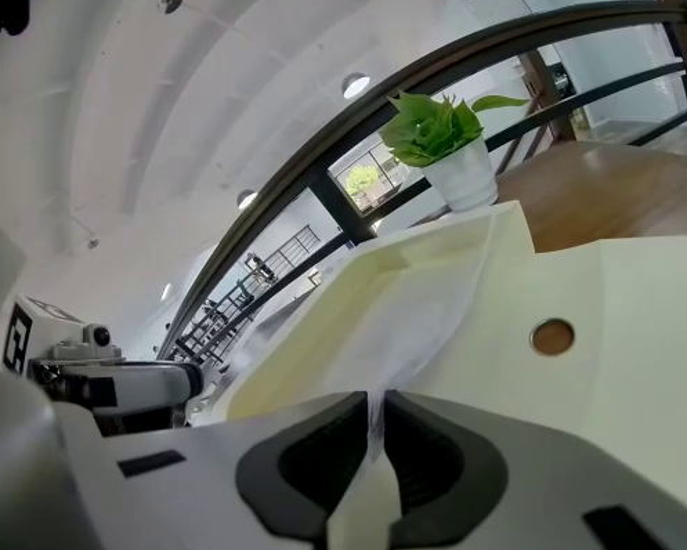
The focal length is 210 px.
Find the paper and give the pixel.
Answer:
[376,438]

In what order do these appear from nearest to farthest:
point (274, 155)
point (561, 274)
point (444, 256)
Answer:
point (561, 274), point (444, 256), point (274, 155)

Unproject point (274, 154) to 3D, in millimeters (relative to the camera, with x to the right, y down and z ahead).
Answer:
(-1737, -2954, 4778)

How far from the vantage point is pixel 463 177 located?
0.242 m

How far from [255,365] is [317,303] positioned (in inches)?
3.87

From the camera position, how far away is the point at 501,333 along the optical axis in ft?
0.364

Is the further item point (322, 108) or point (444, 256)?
point (322, 108)

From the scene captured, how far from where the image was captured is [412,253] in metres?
0.221

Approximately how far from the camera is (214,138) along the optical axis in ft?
10.866

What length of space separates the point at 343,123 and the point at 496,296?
44.2 cm

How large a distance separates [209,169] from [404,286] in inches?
205.78

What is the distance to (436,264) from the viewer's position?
0.207m

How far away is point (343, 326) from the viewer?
23.9 centimetres

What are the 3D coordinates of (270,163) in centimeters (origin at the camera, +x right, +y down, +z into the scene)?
(-189.8, -281.8, 500.2)

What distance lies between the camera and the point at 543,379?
0.071m

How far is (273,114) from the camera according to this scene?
3.592 metres

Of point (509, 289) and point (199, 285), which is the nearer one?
point (509, 289)

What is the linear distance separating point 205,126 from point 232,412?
4457 millimetres
